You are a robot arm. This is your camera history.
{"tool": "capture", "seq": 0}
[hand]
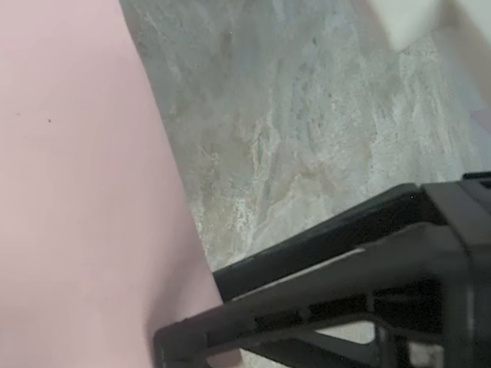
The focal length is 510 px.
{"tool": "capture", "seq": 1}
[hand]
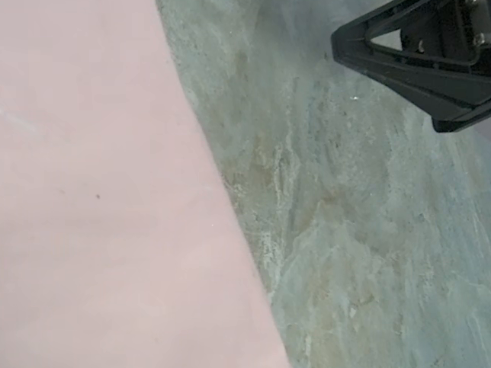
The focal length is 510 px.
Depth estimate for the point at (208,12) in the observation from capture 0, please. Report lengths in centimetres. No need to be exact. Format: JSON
{"result_cm": 31}
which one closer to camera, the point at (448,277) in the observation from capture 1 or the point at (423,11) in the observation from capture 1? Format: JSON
{"result": "point at (423,11) in the observation from capture 1"}
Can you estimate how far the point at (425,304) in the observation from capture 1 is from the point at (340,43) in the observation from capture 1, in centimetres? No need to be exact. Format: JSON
{"result_cm": 22}
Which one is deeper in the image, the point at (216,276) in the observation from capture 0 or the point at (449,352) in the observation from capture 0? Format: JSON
{"result": "point at (216,276) in the observation from capture 0"}
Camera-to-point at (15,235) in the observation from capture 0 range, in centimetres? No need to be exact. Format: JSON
{"result_cm": 12}
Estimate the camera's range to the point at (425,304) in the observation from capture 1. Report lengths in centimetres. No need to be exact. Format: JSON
{"result_cm": 42}
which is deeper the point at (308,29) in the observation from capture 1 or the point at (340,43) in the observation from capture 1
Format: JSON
{"result": "point at (308,29) in the observation from capture 1"}
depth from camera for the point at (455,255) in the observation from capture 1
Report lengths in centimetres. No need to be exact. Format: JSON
{"result_cm": 49}
